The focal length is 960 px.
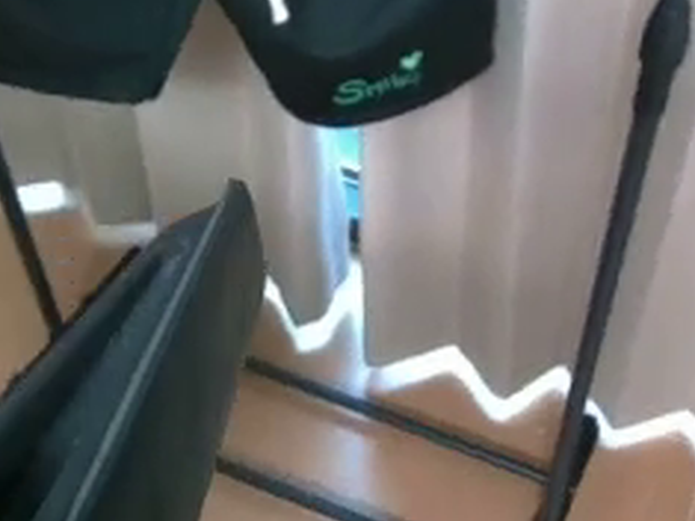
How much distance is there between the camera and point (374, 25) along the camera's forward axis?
2.810ft

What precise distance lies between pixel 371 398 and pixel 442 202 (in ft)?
1.198

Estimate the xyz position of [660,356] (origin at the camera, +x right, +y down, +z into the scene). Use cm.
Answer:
(42.3, 13.1, 124.0)

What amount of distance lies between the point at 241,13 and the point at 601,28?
374 millimetres

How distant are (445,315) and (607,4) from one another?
603 mm

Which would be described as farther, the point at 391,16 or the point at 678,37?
the point at 391,16

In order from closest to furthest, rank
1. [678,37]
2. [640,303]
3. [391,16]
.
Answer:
[678,37] < [391,16] < [640,303]

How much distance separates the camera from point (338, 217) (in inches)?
54.71

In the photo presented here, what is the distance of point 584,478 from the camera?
1.341 meters

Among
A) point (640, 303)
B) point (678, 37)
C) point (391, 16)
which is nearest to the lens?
point (678, 37)

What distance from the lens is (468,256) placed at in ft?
4.263

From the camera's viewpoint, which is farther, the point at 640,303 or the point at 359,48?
the point at 640,303

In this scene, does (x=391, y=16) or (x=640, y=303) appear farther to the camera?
(x=640, y=303)

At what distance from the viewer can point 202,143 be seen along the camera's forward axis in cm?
137.9

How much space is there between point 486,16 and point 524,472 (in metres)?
0.697

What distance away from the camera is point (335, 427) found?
1.423 metres

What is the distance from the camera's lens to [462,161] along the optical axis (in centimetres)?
118.7

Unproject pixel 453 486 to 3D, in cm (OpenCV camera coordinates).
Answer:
(15.3, 32.2, 135.0)

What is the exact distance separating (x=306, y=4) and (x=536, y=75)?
276 mm

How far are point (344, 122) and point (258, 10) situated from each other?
0.173 m

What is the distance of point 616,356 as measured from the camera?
1254 millimetres

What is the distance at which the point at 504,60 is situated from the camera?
993 mm

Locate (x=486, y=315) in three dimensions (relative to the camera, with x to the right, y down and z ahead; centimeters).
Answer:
(19.6, 7.7, 132.4)
